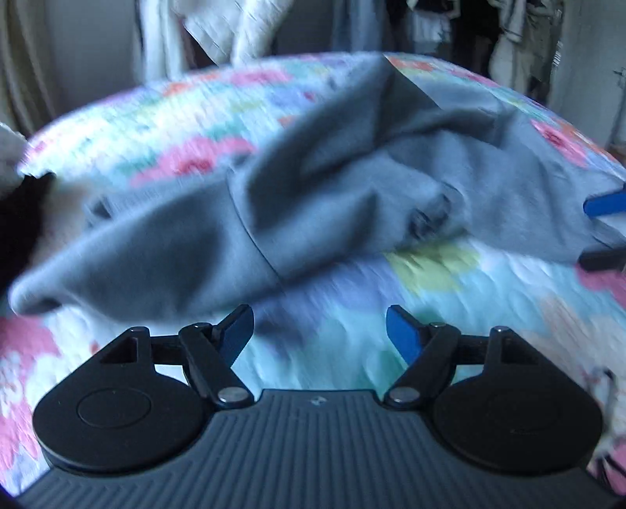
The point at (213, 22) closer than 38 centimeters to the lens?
no
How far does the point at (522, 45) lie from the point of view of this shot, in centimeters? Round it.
107 centimeters from the camera.
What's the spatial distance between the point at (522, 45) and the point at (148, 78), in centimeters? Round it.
The distance is about 192 centimeters.
